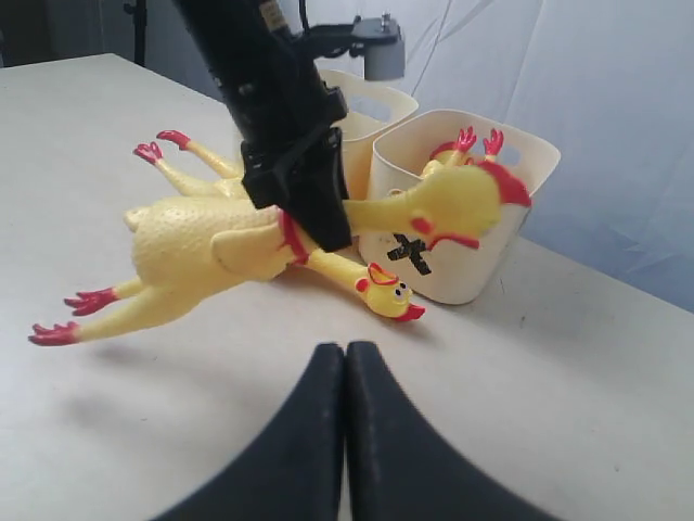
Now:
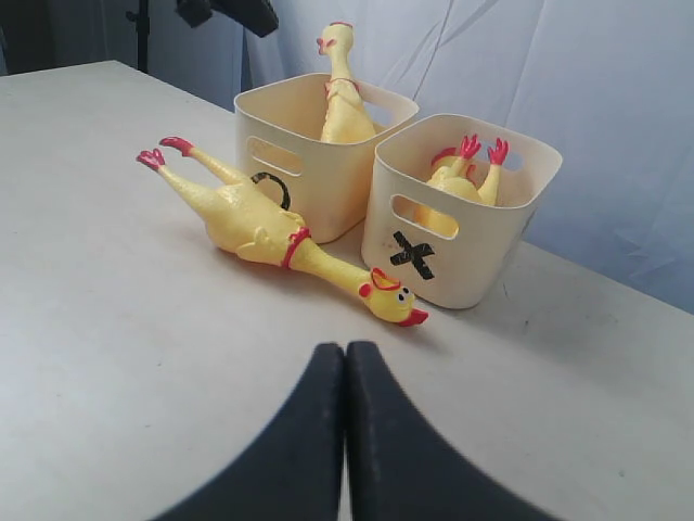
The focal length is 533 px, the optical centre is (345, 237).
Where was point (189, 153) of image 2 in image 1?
[186, 147]
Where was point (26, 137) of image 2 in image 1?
[22, 129]
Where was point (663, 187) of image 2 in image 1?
[660, 183]
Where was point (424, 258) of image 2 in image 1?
[421, 254]
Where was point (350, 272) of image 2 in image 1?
[347, 267]
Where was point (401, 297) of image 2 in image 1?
[398, 292]
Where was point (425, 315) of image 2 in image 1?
[422, 310]
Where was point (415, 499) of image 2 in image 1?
on the gripper
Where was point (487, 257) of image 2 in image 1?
[484, 253]
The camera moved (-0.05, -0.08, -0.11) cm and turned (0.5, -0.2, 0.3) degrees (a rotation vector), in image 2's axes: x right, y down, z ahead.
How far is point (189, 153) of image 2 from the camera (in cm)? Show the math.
Match in image 1: (186, 147)
Lens distortion: small
Corrected for the turn = (186, 147) rotated by (-0.5, 0.2, -0.3) degrees = (188, 153)
Shift in x = 188 - 189 = -1 px, too small to triangulate
Depth ≈ 64.5 cm
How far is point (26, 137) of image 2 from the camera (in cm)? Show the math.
Match in image 1: (22, 129)
Lens distortion: small
Corrected for the turn = (22, 129) rotated by (-0.5, 0.2, -0.3) degrees = (25, 136)
Shift in x = 25 - 26 = -1 px, too small to triangulate
Depth ≈ 78.1 cm
